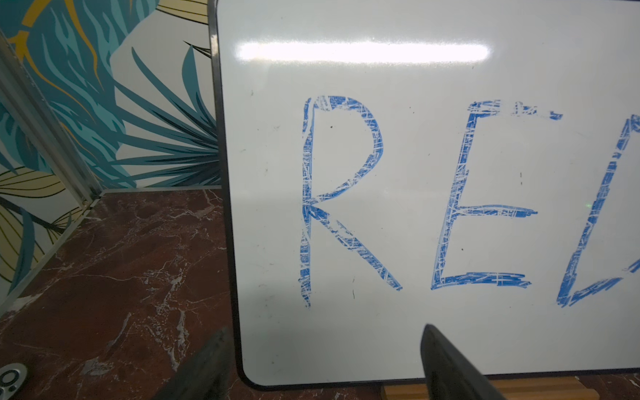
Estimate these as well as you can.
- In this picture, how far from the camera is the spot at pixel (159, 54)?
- ~15.2 in.
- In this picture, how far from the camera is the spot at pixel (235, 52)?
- ~6.1 in.
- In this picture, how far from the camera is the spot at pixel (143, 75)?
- ~15.8 in.
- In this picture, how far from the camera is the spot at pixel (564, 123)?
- ~6.9 in.
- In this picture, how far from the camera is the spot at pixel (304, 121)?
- ~6.5 in.
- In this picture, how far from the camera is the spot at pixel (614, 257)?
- ~8.1 in.
